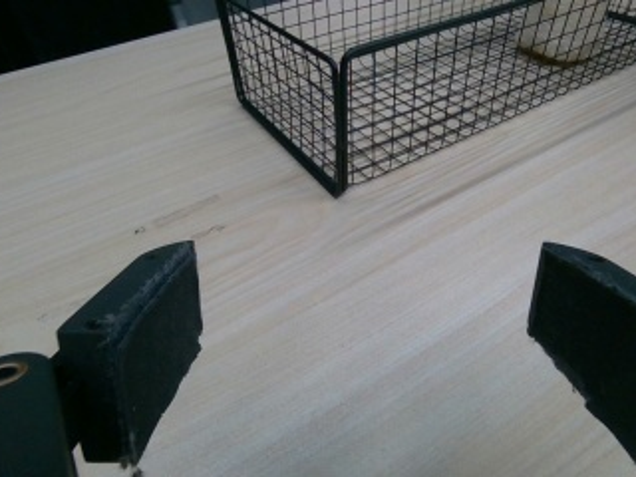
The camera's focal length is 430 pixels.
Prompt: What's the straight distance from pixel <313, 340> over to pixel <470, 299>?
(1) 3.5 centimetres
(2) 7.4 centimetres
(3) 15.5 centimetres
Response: 2

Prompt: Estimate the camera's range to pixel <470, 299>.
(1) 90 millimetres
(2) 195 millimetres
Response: 2

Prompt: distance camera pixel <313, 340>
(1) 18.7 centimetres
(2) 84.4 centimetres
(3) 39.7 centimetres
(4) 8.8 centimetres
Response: 1

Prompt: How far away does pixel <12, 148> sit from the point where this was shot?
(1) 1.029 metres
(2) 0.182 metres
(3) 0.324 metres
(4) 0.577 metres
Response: 3

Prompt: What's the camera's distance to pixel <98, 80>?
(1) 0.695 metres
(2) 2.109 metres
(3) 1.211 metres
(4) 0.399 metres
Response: 4

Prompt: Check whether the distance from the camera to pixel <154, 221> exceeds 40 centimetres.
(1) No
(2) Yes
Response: 1

